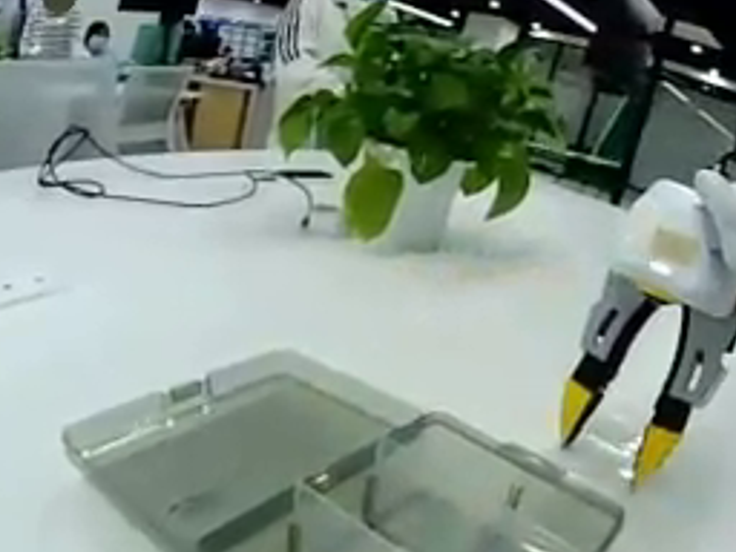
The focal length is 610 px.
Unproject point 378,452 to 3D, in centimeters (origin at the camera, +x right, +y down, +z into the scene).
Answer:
(0.4, 8.5, 28.5)

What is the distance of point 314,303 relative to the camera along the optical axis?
561 millimetres

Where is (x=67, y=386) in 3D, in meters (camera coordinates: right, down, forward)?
(-0.204, 0.059, 0.367)

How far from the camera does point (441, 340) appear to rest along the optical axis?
1.744ft

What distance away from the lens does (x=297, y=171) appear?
114.8 cm

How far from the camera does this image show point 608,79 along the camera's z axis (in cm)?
205.0

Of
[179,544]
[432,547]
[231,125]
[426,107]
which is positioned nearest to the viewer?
[179,544]

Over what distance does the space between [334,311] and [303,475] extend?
0.914ft

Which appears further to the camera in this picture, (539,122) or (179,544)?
(539,122)

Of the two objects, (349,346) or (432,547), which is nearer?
(432,547)

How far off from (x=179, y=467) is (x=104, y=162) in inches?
37.67

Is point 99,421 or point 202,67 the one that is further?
point 202,67

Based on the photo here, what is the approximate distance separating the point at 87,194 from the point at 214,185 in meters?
0.216

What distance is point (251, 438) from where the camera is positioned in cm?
30.6

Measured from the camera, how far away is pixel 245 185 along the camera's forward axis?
39.57 inches

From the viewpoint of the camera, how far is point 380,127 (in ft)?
2.350

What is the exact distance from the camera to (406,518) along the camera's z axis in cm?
29.5

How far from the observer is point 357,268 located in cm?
68.0

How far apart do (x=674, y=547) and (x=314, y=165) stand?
1.086m

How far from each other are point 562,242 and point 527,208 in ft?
0.951

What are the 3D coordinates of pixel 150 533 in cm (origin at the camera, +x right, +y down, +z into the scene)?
(-9.5, 9.8, 22.5)

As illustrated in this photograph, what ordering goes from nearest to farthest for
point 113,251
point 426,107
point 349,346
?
point 349,346 < point 113,251 < point 426,107

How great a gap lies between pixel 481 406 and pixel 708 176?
0.767 feet
